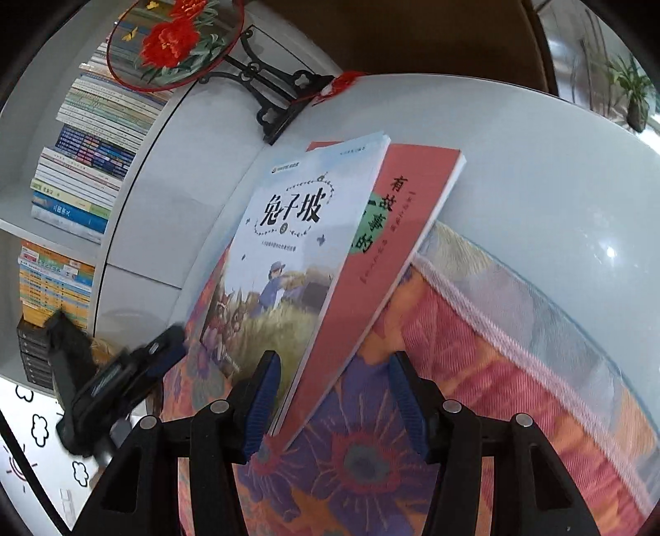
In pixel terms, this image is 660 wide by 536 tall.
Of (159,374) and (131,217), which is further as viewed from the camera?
(131,217)

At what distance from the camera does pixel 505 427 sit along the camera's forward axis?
61mm

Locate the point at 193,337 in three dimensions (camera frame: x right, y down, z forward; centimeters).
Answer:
(-18.2, 6.1, 29.4)

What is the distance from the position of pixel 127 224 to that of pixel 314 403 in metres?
0.409

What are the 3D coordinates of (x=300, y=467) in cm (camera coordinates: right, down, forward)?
(-2.3, 12.4, 14.5)

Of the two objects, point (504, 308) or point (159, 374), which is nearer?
point (504, 308)

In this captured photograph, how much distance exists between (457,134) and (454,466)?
0.196 m

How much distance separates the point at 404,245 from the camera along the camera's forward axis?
132mm

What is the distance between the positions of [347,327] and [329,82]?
36.9cm

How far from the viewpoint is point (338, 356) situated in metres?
0.146

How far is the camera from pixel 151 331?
446 millimetres

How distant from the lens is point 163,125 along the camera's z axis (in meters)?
0.254

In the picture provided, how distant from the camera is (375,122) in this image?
0.205 m

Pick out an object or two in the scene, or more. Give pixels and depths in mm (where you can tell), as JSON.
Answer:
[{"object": "red book", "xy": [396, 231]}, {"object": "white table", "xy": [536, 186], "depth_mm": 102}, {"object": "floral cloth", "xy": [474, 351], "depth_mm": 98}, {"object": "black stand", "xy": [272, 107], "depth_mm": 306}]

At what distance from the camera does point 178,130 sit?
27.1 cm

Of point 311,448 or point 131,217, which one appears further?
point 131,217

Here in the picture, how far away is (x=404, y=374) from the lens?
9.7 cm

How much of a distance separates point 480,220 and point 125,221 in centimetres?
46.9
